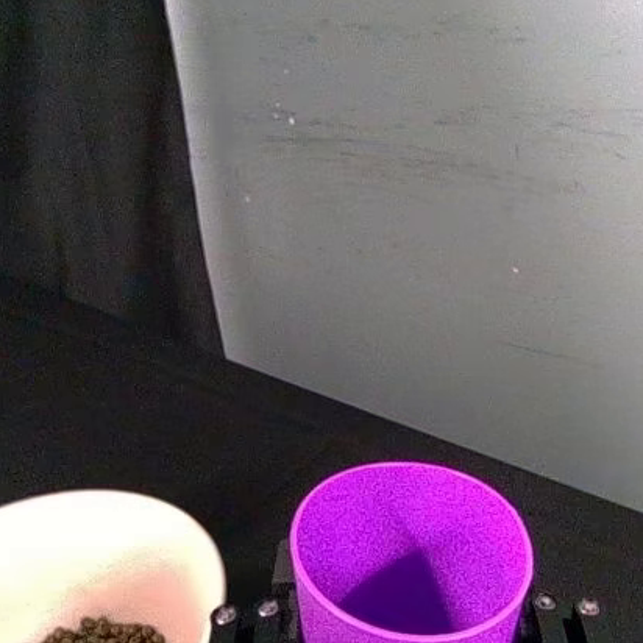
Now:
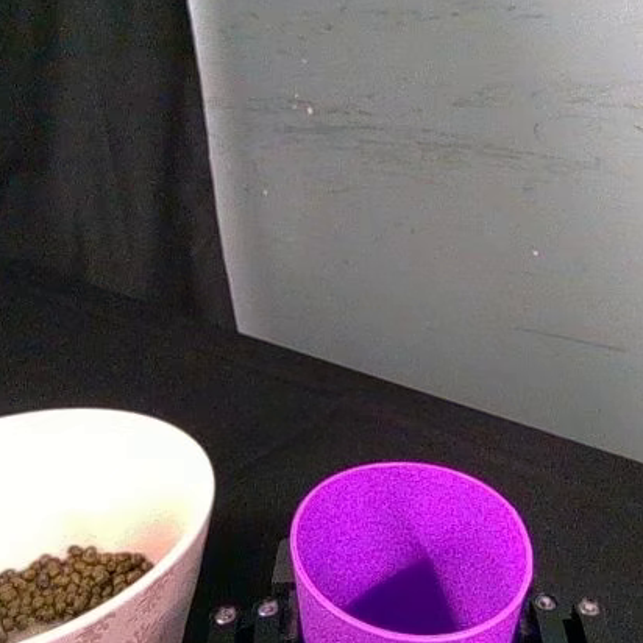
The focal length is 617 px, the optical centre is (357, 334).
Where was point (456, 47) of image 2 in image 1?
[438, 66]
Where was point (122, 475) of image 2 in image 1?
[130, 553]
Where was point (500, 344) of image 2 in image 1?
[481, 356]
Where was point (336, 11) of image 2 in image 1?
[318, 23]
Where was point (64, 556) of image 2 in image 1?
[77, 628]
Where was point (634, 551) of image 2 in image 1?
[609, 601]
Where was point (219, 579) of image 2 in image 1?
hidden
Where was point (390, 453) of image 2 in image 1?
hidden
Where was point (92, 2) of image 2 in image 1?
[68, 9]
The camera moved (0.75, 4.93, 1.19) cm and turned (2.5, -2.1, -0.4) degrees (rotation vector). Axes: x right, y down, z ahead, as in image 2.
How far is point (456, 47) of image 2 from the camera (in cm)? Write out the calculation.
Match in image 1: (438, 66)
Lens distortion: small
Corrected for the turn = (438, 66) rotated by (-2.5, 2.1, 0.4) degrees = (461, 97)
Shift in y = 97 − 47 = 50 px
Pixels from centre = 97 − 334 = -237 px
Depth = (focal length × move down − pixels from centre × move ahead) / shift = (617 × 4.93 − (-237) × 1.19) / 50 = (3041.81 − (-282.03)) / 50 = 3323.84 / 50 = 66.5 cm
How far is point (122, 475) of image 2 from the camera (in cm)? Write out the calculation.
Match in image 1: (130, 553)
Lens distortion: small
Corrected for the turn = (130, 553) rotated by (-2.5, 2.1, 0.4) degrees = (150, 579)
Shift in y = 579 − 475 = 104 px
Pixels from centre = 579 − 334 = 245 px
Depth = (focal length × move down − pixels from centre × move ahead) / shift = (617 × 4.93 − 245 × 1.19) / 104 = (3041.81 − 291.55) / 104 = 2750.26 / 104 = 26.4 cm
